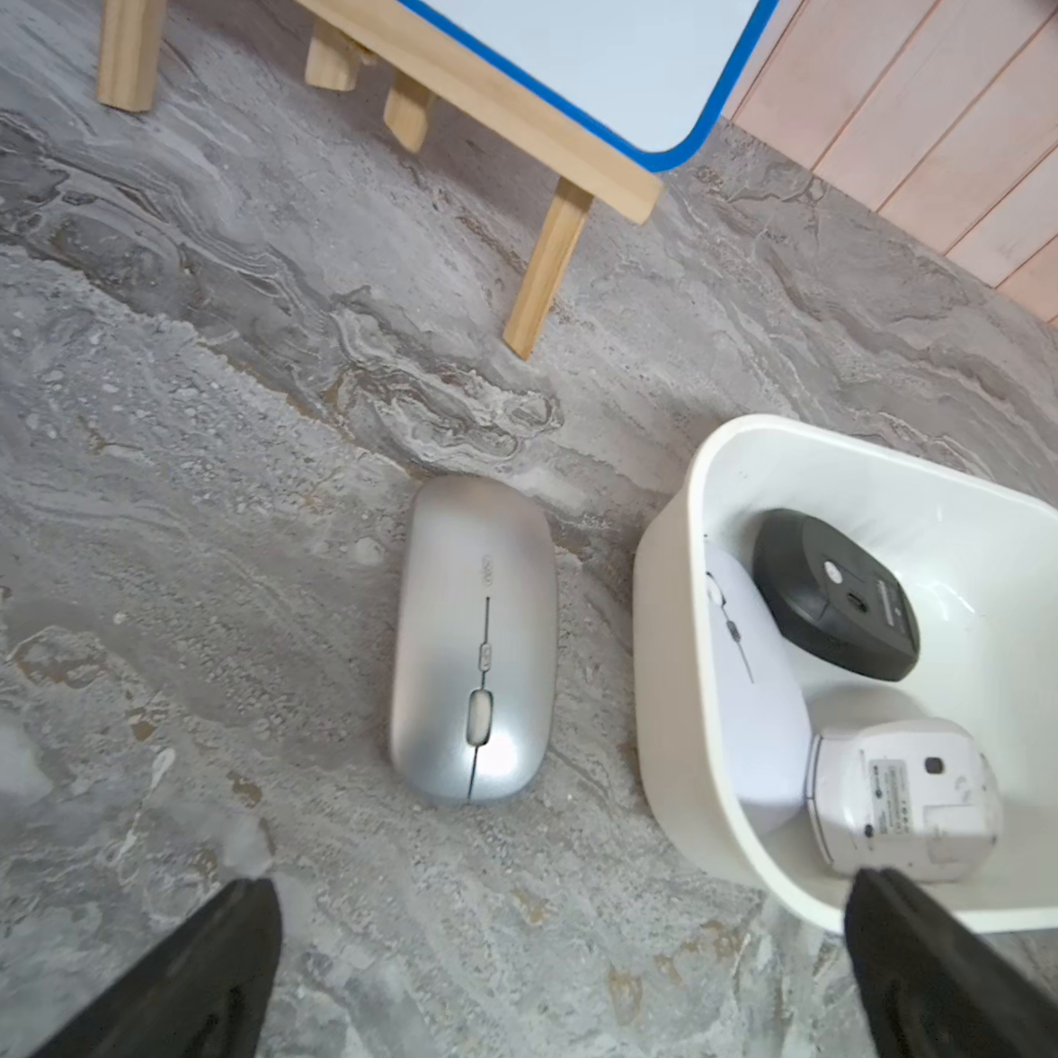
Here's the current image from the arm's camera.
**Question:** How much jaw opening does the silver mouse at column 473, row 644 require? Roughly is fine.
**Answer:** 5 centimeters

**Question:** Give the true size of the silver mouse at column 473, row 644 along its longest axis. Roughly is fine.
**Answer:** 11 centimeters

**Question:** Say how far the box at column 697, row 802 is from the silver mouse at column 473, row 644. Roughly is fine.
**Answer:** 8 centimeters

